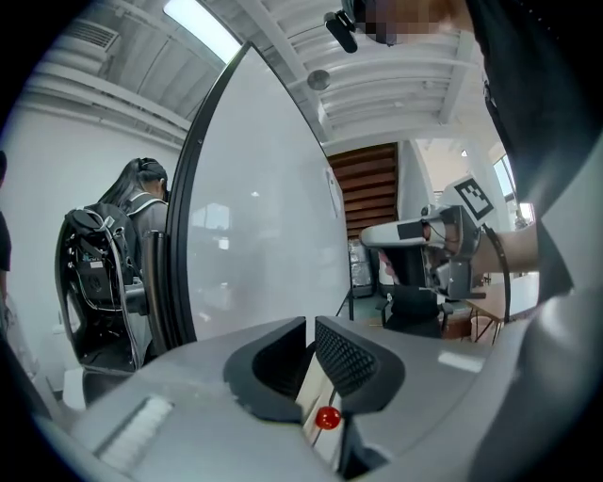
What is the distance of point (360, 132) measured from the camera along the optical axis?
146.9cm

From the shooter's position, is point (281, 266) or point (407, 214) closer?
point (281, 266)

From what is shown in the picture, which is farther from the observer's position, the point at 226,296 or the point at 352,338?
the point at 226,296

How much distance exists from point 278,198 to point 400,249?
24.8 centimetres

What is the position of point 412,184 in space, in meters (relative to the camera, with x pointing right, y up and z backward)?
(1.489, 0.827, -1.630)

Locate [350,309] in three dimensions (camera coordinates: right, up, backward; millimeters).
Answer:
(409, -604, -1211)

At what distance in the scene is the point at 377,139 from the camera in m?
1.499

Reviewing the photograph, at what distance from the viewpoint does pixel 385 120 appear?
1.321 meters

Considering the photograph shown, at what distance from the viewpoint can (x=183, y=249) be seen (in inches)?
4.27

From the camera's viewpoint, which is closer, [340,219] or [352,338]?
[352,338]

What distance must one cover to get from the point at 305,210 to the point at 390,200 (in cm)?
267.9

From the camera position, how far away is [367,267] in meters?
2.532

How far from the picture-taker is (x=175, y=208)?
103 mm

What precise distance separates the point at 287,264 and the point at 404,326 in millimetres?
1235

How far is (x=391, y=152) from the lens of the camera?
5.633 ft

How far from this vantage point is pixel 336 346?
0.077 meters

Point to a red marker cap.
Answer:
(327, 417)

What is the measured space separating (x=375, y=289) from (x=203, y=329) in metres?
2.847
